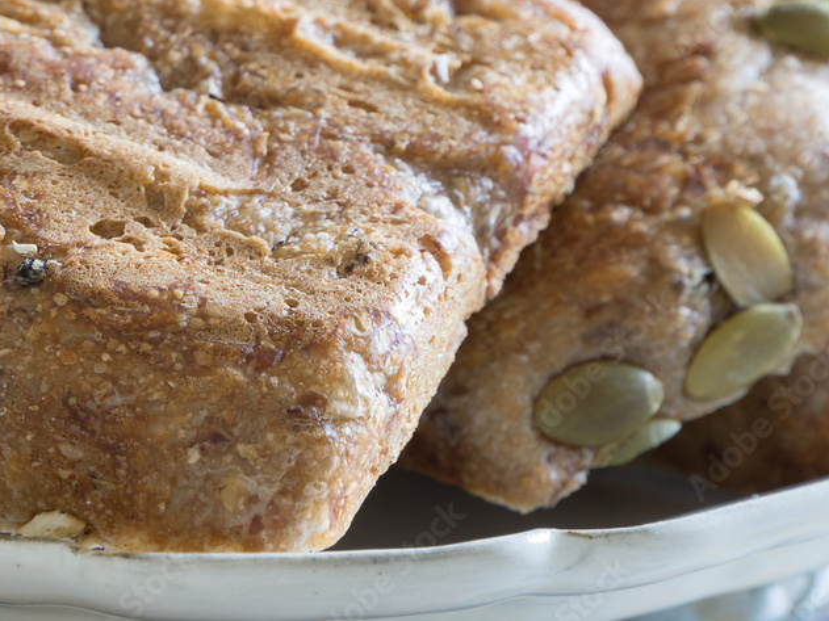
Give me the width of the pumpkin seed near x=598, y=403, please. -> Best guess: 0.008 m.
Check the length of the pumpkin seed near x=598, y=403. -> Roughly 0.013 m.
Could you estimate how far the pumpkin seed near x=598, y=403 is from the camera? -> The camera is 0.211 m from the pumpkin seed near x=598, y=403.
